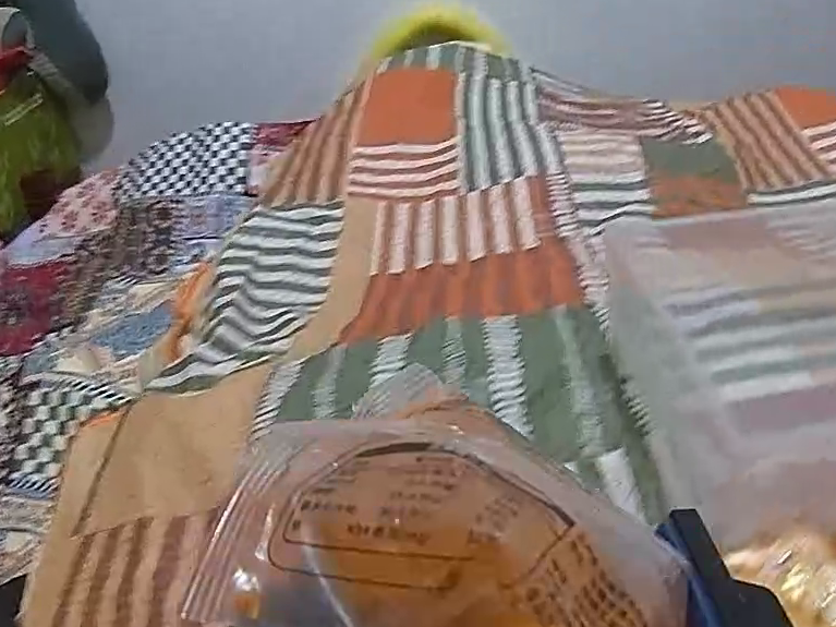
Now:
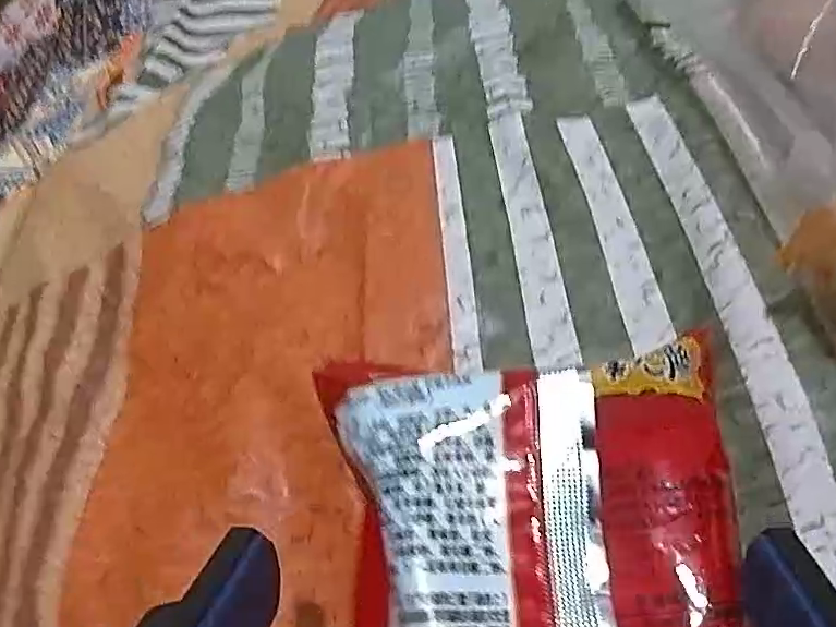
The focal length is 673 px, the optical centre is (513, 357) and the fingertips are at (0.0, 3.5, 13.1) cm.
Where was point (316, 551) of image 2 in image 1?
out of view
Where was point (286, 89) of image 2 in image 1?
[350, 403]
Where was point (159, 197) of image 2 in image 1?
[251, 475]
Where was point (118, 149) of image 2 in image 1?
[207, 415]
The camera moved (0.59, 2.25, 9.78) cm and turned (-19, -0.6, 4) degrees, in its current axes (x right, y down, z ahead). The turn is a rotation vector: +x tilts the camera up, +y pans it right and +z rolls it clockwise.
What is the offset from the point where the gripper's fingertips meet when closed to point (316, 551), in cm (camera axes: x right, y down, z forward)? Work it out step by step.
In image 1: out of view, so can't triangulate
Depth ~ 14.0 cm
Right of the camera ~ -4.4 cm
Down from the camera ~ 4.3 cm
Offset = (right, down, depth) - fingertips = (-4.4, 4.3, 14.0) - (0.0, 3.5, 13.1) = (-4.4, 0.8, 0.9) cm
Would closing now pinch that exact spot? maybe
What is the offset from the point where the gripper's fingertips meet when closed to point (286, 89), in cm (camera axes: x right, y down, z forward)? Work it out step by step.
In image 1: (350, 403)
Lens distortion: too large to triangulate
Depth ~ 24.0 cm
Right of the camera ~ -9.0 cm
Down from the camera ~ -10.6 cm
Offset = (right, down, depth) - fingertips = (-9.0, -10.6, 24.0) - (0.0, 3.5, 13.1) = (-9.0, -14.1, 10.9) cm
Would closing now pinch that exact spot? no
